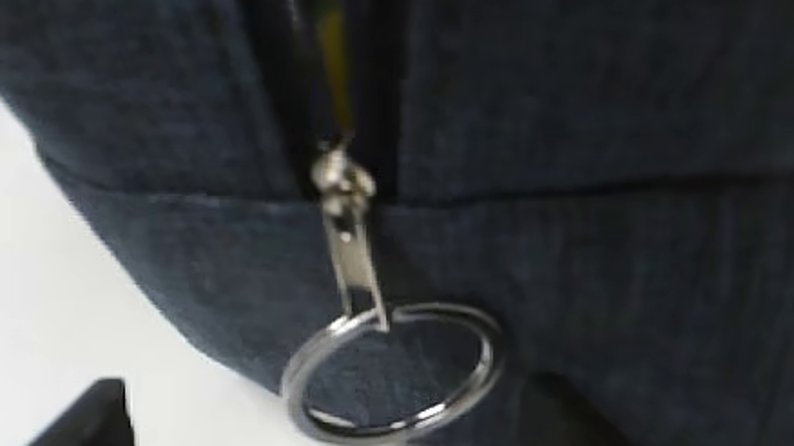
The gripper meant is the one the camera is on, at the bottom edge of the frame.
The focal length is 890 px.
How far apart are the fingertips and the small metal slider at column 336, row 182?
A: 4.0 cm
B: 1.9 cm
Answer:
A
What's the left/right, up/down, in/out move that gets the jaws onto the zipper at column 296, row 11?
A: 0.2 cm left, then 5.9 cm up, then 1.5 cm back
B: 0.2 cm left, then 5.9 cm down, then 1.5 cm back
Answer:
A
